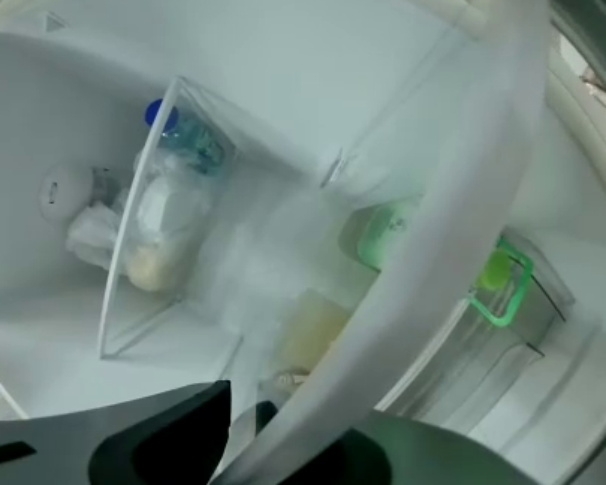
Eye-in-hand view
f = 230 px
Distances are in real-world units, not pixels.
<question>How far would I have to move to get from point x=127, y=385 to point x=86, y=386 in a straight line?</question>
<answer>63 mm</answer>
<question>Given 200 mm, is point x=151, y=175 nearer the camera than that?</question>
<answer>no</answer>
<question>What's the z-distance of point x=86, y=386 from the camera?</question>
<answer>181 mm</answer>
<question>Point x=127, y=385 vs point x=311, y=282: is the first one nearer the camera?</question>
<answer>yes</answer>
<question>If you measured straight from point x=311, y=282 to point x=102, y=280 with a ruler, what would you get?</question>
<answer>494 mm</answer>
<question>What's the distance from my viewpoint to point x=77, y=162?</question>
<answer>252 mm</answer>
<question>Work out how far point x=151, y=175 is from point x=77, y=162.</question>
<answer>164 mm</answer>
<question>Could you estimate how far point x=177, y=298 is from the camera?</question>
<answer>489 mm</answer>
